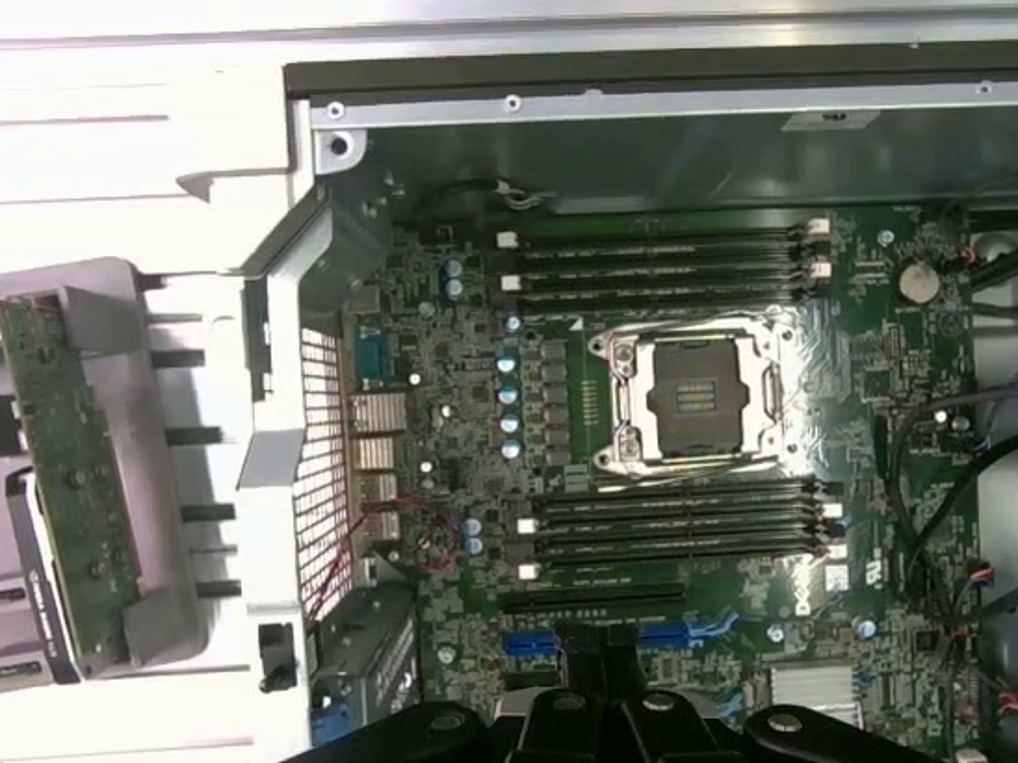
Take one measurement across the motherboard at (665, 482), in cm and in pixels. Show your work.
Real size ≈ 25.8 cm
Endpoints: (358, 484), (884, 481)
Size in pixels = √((884 - 358)² + (484 - 481)²) = 526 px
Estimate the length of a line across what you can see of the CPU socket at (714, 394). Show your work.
Real size ≈ 8.4 cm
Endpoints: (611, 402), (781, 389)
Size in pixels = √((781 - 611)² + (402 - 389)²) = 170 px
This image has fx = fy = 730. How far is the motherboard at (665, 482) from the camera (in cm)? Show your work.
Depth = focal length · real size / size in pixels = 730 · 25.8 / 526 = 35.8 cm
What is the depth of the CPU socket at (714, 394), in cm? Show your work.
Depth = focal length · real size / size in pixels = 730 · 8.4 / 170 = 36.1 cm
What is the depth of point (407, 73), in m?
0.207
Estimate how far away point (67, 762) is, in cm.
37.4
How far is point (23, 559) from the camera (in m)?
0.293
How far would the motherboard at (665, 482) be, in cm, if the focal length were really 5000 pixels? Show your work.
Depth = focal length · real size / size in pixels = 5000 · 25.8 / 526 = 245.2 cm
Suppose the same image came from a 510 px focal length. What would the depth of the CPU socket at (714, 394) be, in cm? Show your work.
Depth = focal length · real size / size in pixels = 510 · 8.4 / 170 = 25.2 cm
